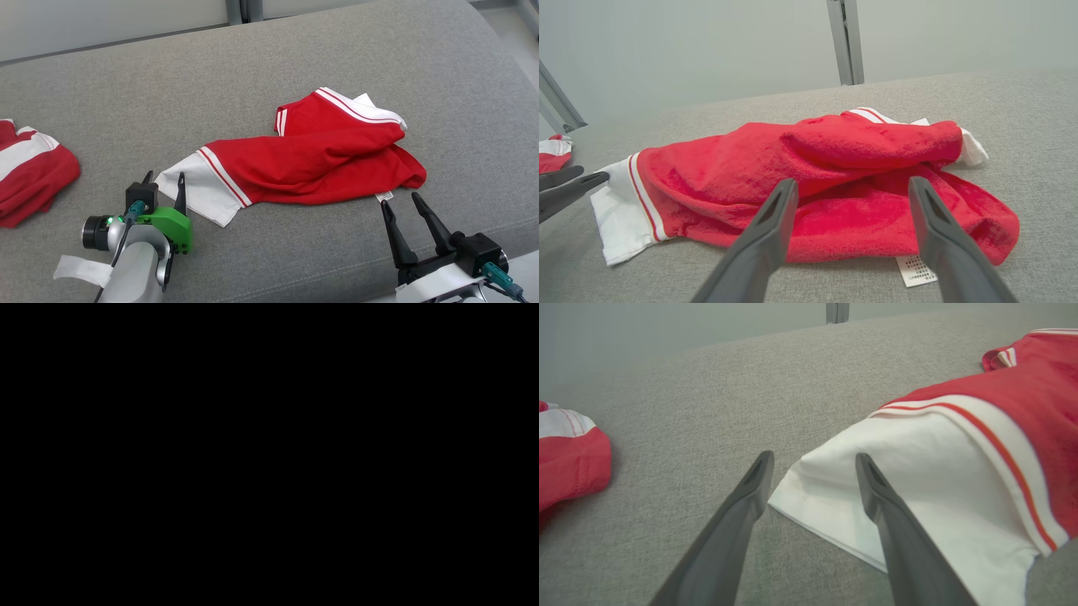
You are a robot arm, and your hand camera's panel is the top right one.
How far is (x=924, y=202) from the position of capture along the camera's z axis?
3.48 inches

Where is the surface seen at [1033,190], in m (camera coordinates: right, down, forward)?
(0.190, 0.032, 0.216)

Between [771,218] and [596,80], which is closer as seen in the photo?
[771,218]

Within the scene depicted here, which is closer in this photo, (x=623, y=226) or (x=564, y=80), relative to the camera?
(x=623, y=226)

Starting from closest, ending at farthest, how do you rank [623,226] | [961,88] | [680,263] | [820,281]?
[820,281] → [680,263] → [623,226] → [961,88]

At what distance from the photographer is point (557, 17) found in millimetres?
909

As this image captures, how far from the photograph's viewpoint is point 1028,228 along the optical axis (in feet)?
0.625

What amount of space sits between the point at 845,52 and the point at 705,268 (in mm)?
711

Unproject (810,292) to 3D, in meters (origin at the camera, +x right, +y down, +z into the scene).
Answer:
(0.002, 0.102, 0.199)

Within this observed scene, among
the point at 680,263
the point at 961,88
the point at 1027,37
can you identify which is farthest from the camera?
the point at 1027,37

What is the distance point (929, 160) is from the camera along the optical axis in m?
0.210

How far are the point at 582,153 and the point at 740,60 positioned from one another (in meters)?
0.513

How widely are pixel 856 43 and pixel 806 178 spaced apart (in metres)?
0.667

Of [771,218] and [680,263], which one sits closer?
[771,218]

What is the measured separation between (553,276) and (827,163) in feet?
0.915

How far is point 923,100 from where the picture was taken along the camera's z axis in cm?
37.9

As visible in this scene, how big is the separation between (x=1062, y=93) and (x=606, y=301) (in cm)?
54.5

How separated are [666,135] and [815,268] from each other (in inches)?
13.70

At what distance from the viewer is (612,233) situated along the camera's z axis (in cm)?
29.2

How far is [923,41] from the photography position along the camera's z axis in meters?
0.740

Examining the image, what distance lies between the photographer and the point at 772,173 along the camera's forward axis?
22.0 centimetres

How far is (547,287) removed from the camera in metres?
0.265

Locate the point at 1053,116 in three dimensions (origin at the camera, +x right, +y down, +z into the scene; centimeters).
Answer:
(28.1, -4.2, 29.0)
